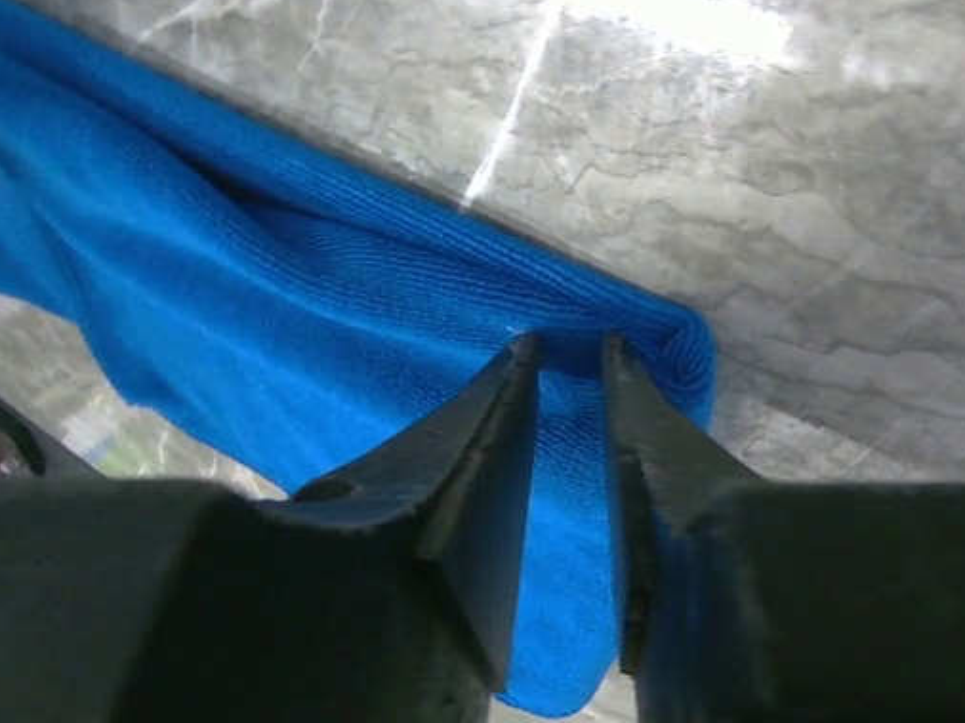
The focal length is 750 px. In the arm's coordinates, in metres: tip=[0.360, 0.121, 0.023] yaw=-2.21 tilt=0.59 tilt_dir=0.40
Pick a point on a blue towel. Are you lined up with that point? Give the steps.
Blue towel: at (267, 294)
Going straight down, the gripper lands at: (576, 345)
Gap right in the picture ≈ -0.086 m
Gap up in the picture ≈ -0.013 m (measured parallel to the ground, though from here the point appears above the landing spot)
Picture right, in the arm's axes = (cos(yaw), sin(yaw)) = (cos(-2.21), sin(-2.21)) = (-0.597, -0.803)
Picture up, in the arm's axes = (-sin(yaw), cos(yaw)) = (0.803, -0.597)
Move = gap right * picture right + gap up * picture up = -0.086 * (-0.597, -0.803) + (-0.013) * (0.803, -0.597) = (0.041, 0.077) m
Goal = tip + move = (0.360, 0.121) + (0.041, 0.077) = (0.401, 0.198) m
Distance to move = sqrt(0.041^2 + 0.077^2) = 0.087 m
Lined up (within 0.02 m)? 0.087 >= 0.02, so no
